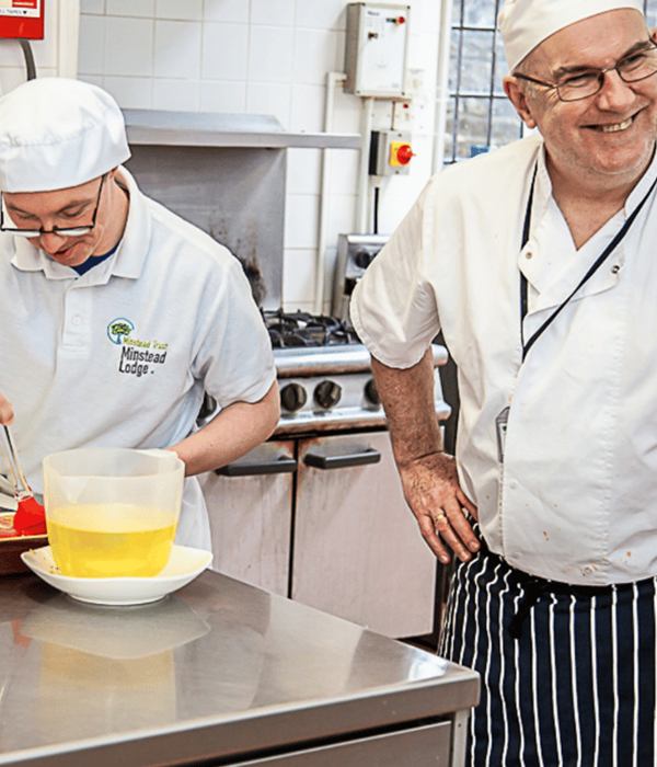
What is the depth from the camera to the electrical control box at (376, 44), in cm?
341.8
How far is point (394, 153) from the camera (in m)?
3.518
